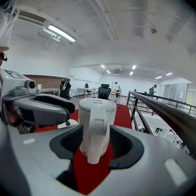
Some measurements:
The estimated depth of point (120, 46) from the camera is 72.5 inches.
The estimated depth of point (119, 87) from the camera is 205.8 inches.
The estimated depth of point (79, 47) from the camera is 102.7 inches.
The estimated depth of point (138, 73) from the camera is 182.7 inches.
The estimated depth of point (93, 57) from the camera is 96.9 inches.
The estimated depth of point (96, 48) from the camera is 89.3 inches.
